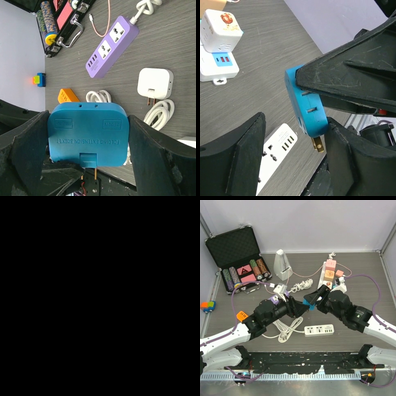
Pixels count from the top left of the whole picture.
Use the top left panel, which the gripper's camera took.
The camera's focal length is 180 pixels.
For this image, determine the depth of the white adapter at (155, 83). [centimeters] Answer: 33.0cm
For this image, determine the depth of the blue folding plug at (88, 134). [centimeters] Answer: 13.8cm
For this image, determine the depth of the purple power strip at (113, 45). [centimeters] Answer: 39.3cm
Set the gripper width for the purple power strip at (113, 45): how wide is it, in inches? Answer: 2.3in
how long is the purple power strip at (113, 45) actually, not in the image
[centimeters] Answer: 16.0cm
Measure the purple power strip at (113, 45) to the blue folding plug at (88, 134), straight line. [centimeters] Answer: 29.9cm
